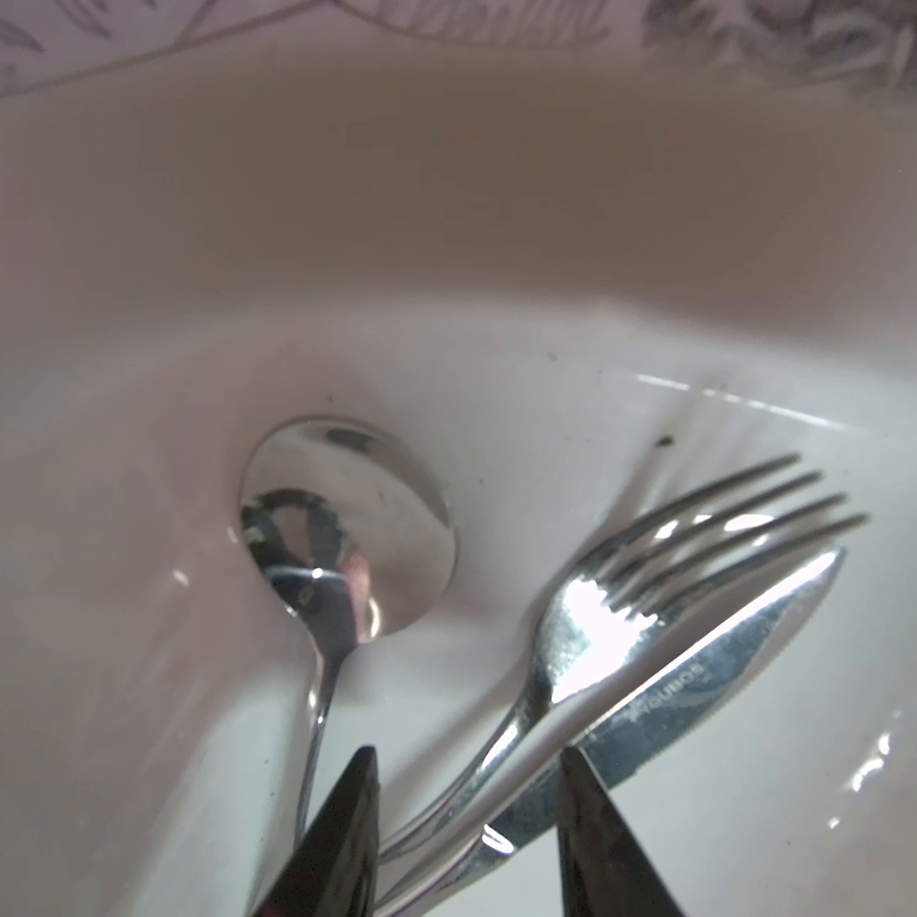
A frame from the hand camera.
If I drag the knife at column 719, row 663 straight toward the spoon at column 348, row 523, which way does it move in the image, left or right? left
Suppose a tracker confused the two and placed the knife at column 719, row 663 at the spoon at column 348, row 523's location. In the image, is its error toward the left or right? left
